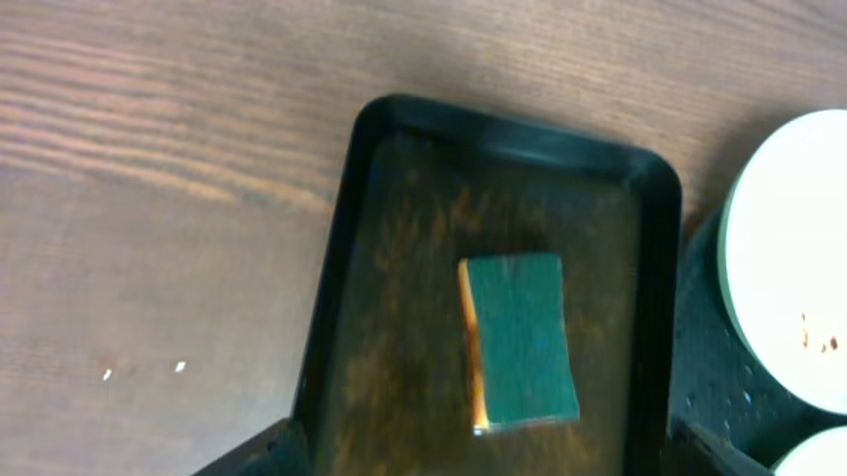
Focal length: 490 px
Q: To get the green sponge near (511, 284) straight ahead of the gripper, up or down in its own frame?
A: Shift down.
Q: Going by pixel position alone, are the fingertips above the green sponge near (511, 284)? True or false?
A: False.
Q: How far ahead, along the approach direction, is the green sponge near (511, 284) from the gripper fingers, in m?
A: 0.159 metres forward.
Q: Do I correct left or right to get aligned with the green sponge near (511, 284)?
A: Going by the photo, right.
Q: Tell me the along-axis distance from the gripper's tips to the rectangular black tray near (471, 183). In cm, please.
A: 22.0 centimetres ahead.
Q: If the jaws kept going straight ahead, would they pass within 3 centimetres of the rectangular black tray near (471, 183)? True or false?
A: True.
